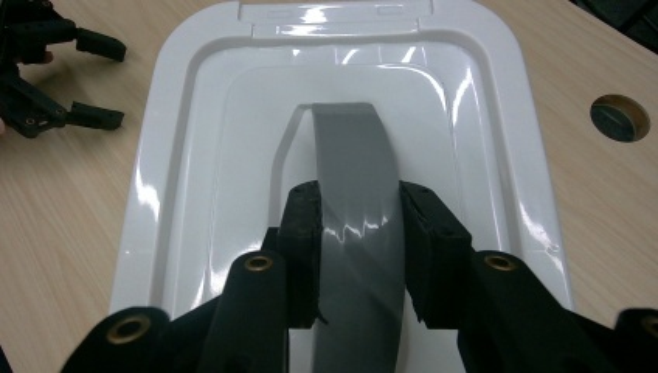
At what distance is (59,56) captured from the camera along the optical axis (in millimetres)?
360

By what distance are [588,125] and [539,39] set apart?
101mm

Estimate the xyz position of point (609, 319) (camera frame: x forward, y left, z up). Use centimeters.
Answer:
(24.6, -20.6, -9.8)

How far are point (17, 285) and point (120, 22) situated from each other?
28.2 centimetres

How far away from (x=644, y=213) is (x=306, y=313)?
32.6 cm

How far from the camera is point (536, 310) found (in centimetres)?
5.7

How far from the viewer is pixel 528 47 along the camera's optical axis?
1.095 feet

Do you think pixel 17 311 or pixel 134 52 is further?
pixel 134 52

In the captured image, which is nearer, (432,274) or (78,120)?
(432,274)

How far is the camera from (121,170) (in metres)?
0.310

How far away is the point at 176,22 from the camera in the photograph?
37.0 centimetres

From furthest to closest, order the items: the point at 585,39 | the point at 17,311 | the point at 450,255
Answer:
the point at 585,39
the point at 17,311
the point at 450,255

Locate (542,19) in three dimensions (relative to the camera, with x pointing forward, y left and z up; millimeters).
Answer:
(345, -221, 172)

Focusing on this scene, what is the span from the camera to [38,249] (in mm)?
289

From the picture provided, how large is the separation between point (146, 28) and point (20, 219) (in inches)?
8.94

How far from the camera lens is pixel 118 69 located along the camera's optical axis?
0.351 m

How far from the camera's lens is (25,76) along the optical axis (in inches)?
13.87
